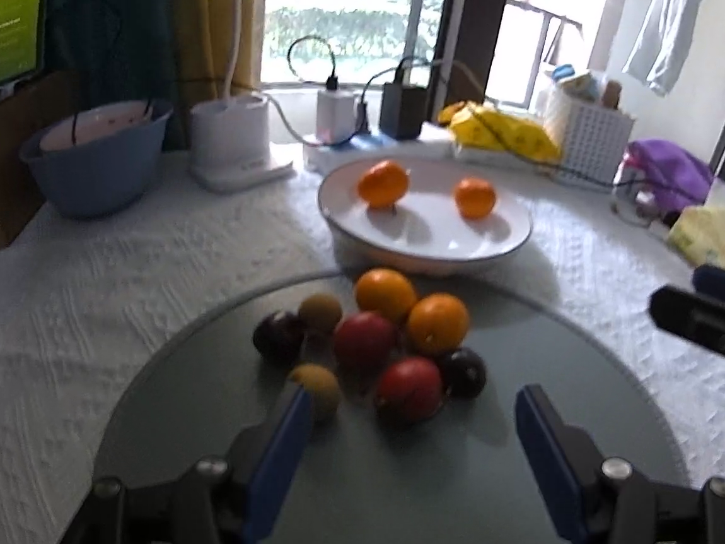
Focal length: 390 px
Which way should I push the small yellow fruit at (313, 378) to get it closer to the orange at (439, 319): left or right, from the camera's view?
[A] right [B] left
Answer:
[A]
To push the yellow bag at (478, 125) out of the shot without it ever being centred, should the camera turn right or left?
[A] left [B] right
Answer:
[A]
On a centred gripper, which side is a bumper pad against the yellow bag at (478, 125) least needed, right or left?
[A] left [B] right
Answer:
[A]
